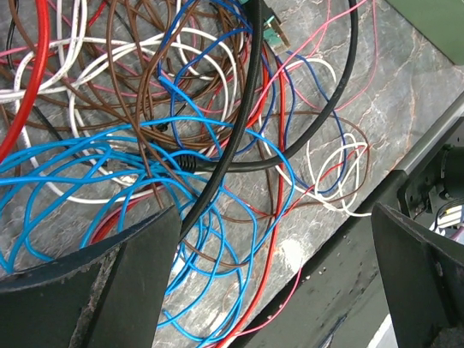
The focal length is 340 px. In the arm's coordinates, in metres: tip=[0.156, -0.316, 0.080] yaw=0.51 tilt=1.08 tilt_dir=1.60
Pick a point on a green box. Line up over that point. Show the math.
Green box: at (451, 2)
Going straight down, the gripper lands at: (216, 207)
Offset right in the picture ≈ 0.235 m
Offset up in the picture ≈ 0.186 m
Picture right, in the arm's axes = (cos(yaw), sin(yaw)) = (cos(0.51), sin(0.51)) = (0.873, 0.488)
Picture up, in the arm's axes = (-sin(yaw), cos(yaw)) = (-0.488, 0.873)
Move = offset right · picture right + offset up · picture up = 0.235 · (0.873, 0.488) + 0.186 · (-0.488, 0.873) = (0.114, 0.277) m
Target = tip + move = (0.156, -0.316) + (0.114, 0.277) = (0.270, -0.039) m
Distance to move = √(0.114² + 0.277²) = 0.300 m
Lined up already (within 0.02 m)? 0.300 ≥ 0.02, so no
